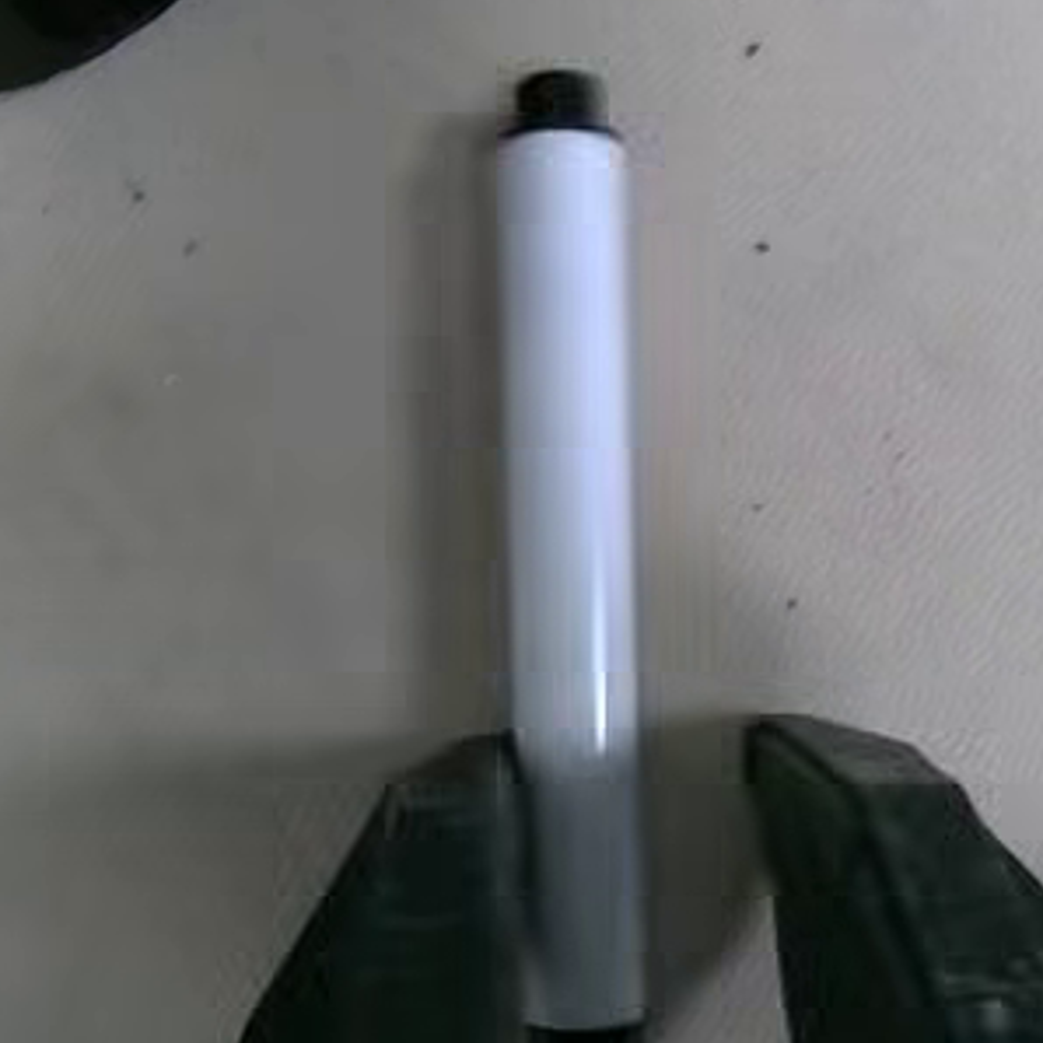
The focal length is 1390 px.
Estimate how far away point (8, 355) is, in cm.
11.4
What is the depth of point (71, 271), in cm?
11.4
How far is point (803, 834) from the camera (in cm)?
8.5
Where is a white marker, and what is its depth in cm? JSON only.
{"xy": [561, 176], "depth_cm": 10.5}
